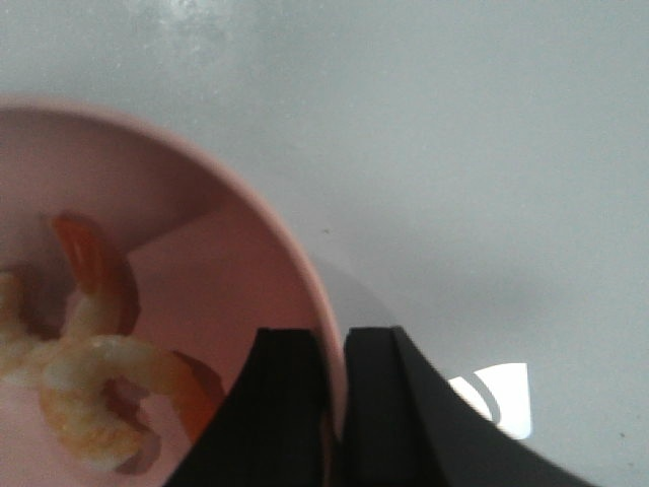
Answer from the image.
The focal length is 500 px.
> distance from camera to point x=269, y=57 (centimetres)?
Around 16.4 cm
> Can you tell how far point x=323, y=163 is from the camera (centimetres)?
Around 16.4 cm
> Say the depth of point x=69, y=17. Answer in centimetres.
Around 16.8 cm
> Can you estimate how far point x=15, y=379 is from point x=269, y=57 (centimetres)?
Around 12.4 cm
> Give me the range from the camera to point x=15, y=379. Answer in centimetres.
Around 14.4 cm
